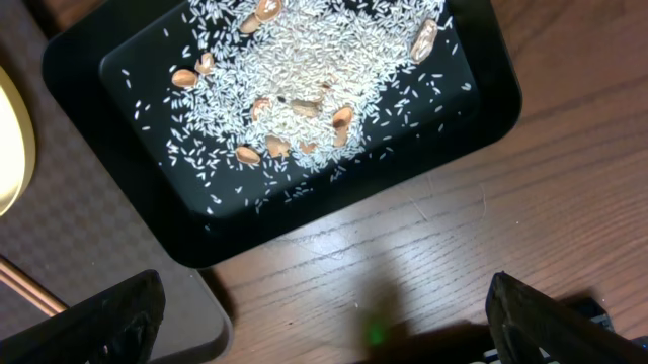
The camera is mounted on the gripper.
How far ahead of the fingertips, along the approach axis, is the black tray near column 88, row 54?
Around 17.8 centimetres forward.
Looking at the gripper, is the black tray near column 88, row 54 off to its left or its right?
Left, no doubt.
